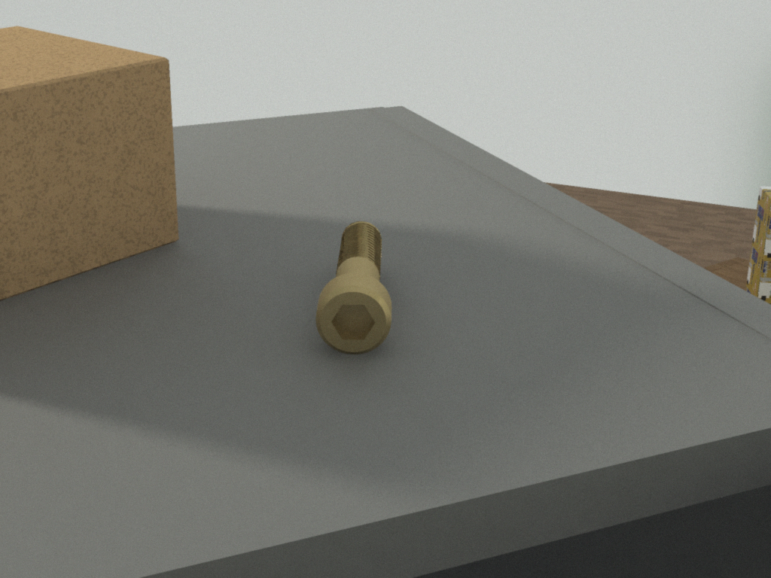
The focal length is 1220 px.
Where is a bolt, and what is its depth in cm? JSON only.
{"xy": [355, 295], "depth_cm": 29.6}
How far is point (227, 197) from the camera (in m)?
0.42
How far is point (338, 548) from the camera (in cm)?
23.3
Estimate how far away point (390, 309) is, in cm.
30.0
